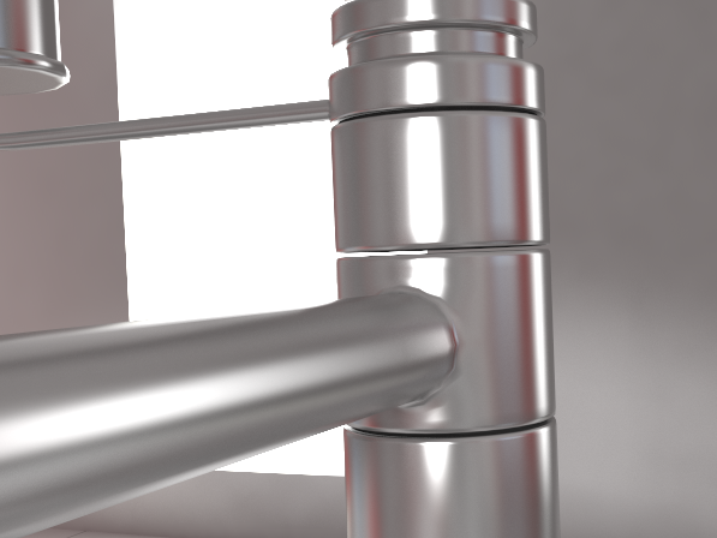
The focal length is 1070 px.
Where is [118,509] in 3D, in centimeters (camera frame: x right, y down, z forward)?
(-105, 106, 471)

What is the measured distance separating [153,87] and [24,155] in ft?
2.13

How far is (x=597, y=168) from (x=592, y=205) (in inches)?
5.2

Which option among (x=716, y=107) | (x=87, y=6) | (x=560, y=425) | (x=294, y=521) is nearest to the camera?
(x=716, y=107)

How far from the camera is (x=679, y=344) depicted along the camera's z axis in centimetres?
362

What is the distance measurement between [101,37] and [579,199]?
7.29 feet

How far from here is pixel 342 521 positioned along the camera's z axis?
4221 mm

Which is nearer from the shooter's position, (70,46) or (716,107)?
(716,107)

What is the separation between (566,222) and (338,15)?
3676 mm

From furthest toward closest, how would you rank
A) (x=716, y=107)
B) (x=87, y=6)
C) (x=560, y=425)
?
1. (x=87, y=6)
2. (x=560, y=425)
3. (x=716, y=107)

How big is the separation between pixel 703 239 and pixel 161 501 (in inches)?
99.2

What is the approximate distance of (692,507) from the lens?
3616 millimetres

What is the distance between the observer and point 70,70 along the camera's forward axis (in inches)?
187

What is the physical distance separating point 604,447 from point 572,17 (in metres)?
1.54

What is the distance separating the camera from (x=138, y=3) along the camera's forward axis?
4802mm

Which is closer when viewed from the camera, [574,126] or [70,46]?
[574,126]

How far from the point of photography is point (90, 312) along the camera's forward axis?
4.75 meters

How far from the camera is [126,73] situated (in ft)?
15.5

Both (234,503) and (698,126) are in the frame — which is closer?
(698,126)

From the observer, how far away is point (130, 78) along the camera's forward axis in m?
4.73

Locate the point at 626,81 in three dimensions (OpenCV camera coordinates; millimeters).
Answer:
(936, -656, 3688)

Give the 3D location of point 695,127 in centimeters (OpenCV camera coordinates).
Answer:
(115, -48, 359)

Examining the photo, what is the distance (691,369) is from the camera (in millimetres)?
3608
